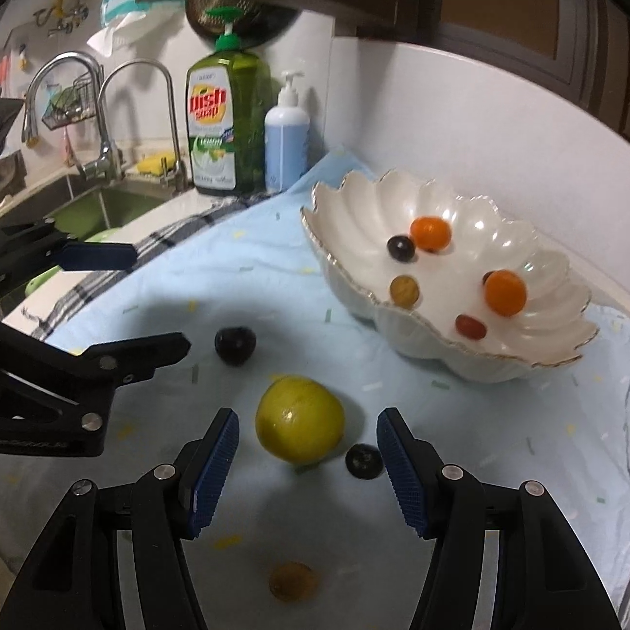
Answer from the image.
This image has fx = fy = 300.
[request] Using top-left origin pixel coordinates, which of the lemon at x=299, y=418 or the dish soap at x=229, y=86 has the maximum vertical coordinate?
[reply] the lemon
[request] If a sensor reports each object's distance from the lens in meters, which reading would be higher, the dish soap at x=229, y=86 or the lemon at x=299, y=418?
[reply] the dish soap
[request] If a depth map placed the lemon at x=299, y=418 at the distance where the dish soap at x=229, y=86 really is, would the mapped distance for the lemon at x=299, y=418 be too low or too high?
[reply] too high
